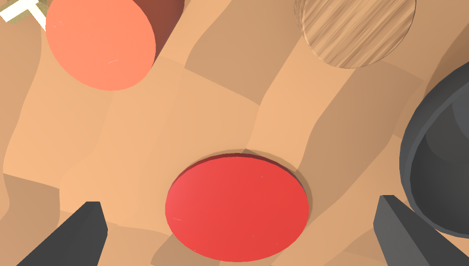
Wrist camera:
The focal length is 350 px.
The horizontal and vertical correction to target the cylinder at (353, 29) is 2 in right and 1 in up.
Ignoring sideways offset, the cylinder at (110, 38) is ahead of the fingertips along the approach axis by 2 in.
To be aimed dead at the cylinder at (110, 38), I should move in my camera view up.
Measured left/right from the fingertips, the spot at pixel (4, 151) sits 6 in left.
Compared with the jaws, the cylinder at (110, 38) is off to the left.
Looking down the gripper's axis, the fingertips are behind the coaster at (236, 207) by 4 in.
